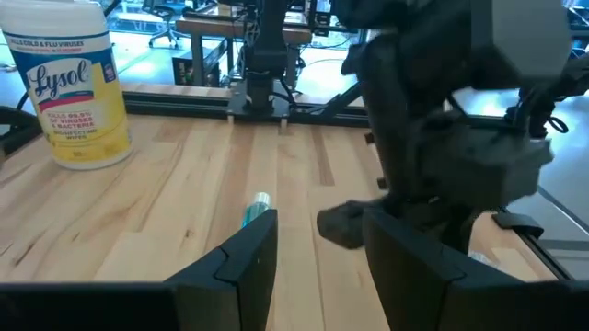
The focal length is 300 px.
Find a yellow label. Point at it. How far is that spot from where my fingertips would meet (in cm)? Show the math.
Where the fingertips would meet: at (324, 220), depth: about 11.0 cm
Yellow label: at (69, 87), depth: about 36.3 cm
Forward = object depth - fingertip depth = 36.3 - 11.0 = 25.3 cm
Right of the fingertips: about -28.9 cm
Down from the fingertips: about -11.8 cm
Distance = sqrt(forward^2 + right^2 + down^2) = sqrt(25.3^2 + (-28.9)^2 + (-11.8)^2) = 40.2 cm
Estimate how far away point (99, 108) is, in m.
0.39
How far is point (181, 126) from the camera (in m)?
0.57
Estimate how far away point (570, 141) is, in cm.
286.0
